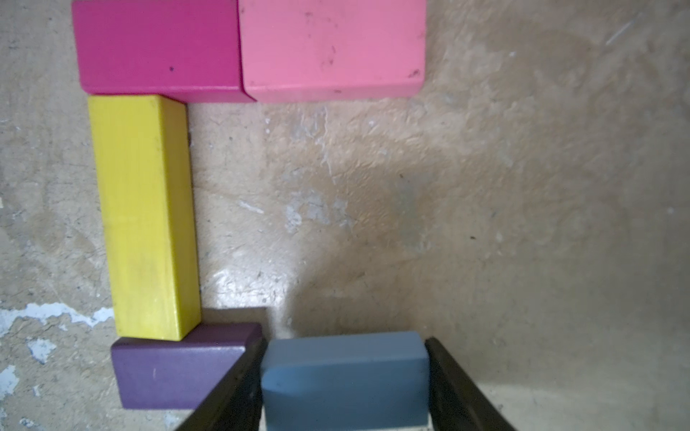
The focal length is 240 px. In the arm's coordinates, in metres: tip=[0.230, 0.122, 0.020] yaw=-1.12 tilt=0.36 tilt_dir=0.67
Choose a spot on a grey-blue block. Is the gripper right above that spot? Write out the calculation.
Grey-blue block: pixel (343, 376)
Going straight down, the gripper lands at: (344, 353)
Error right in the image ≈ 0.001 m
Error up in the image ≈ 0.002 m
Image right, in the arm's axes = (cos(yaw), sin(yaw)) = (cos(-1.12), sin(-1.12)) = (0.436, -0.900)
Image up, in the arm's axes = (-sin(yaw), cos(yaw)) = (0.900, 0.436)
Move = error right × image right + error up × image up = 0.001 × (0.436, -0.900) + 0.002 × (0.900, 0.436) = (0.002, 0.000) m
Target = tip + move = (0.230, 0.122) + (0.002, 0.000) = (0.232, 0.122) m
Length of the move = √(0.002² + 0.000²) = 0.002 m
Lined up (within 0.02 m)? 0.002 < 0.02, so yes
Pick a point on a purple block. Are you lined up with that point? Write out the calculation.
Purple block: pixel (175, 369)
Going straight down, the gripper lands at: (344, 353)
Error right in the image ≈ -0.070 m
Error up in the image ≈ -0.011 m
Image right, in the arm's axes = (cos(yaw), sin(yaw)) = (cos(-1.12), sin(-1.12)) = (0.436, -0.900)
Image up, in the arm's axes = (-sin(yaw), cos(yaw)) = (0.900, 0.436)
Move = error right × image right + error up × image up = -0.070 × (0.436, -0.900) + (-0.011) × (0.900, 0.436) = (-0.040, 0.058) m
Target = tip + move = (0.230, 0.122) + (-0.040, 0.058) = (0.190, 0.180) m
Length of the move = √((-0.040)² + 0.058²) = 0.070 m
Lined up (within 0.02 m)? 0.070 ≥ 0.02, so no
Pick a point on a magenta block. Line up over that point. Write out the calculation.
Magenta block: pixel (156, 49)
Going straight down, the gripper lands at: (344, 353)
Error right in the image ≈ -0.064 m
Error up in the image ≈ 0.103 m
Image right, in the arm's axes = (cos(yaw), sin(yaw)) = (cos(-1.12), sin(-1.12)) = (0.436, -0.900)
Image up, in the arm's axes = (-sin(yaw), cos(yaw)) = (0.900, 0.436)
Move = error right × image right + error up × image up = -0.064 × (0.436, -0.900) + 0.103 × (0.900, 0.436) = (0.065, 0.103) m
Target = tip + move = (0.230, 0.122) + (0.065, 0.103) = (0.295, 0.225) m
Length of the move = √(0.065² + 0.103²) = 0.122 m
Lined up to begin with (within 0.02 m)? 0.122 ≥ 0.02, so no
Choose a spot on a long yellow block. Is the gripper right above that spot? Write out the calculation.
Long yellow block: pixel (146, 216)
Going straight down, the gripper lands at: (344, 353)
Error right in the image ≈ -0.076 m
Error up in the image ≈ 0.049 m
Image right, in the arm's axes = (cos(yaw), sin(yaw)) = (cos(-1.12), sin(-1.12)) = (0.436, -0.900)
Image up, in the arm's axes = (-sin(yaw), cos(yaw)) = (0.900, 0.436)
Move = error right × image right + error up × image up = -0.076 × (0.436, -0.900) + 0.049 × (0.900, 0.436) = (0.011, 0.090) m
Target = tip + move = (0.230, 0.122) + (0.011, 0.090) = (0.241, 0.212) m
Length of the move = √(0.011² + 0.090²) = 0.091 m
Lined up (within 0.02 m)? 0.091 ≥ 0.02, so no
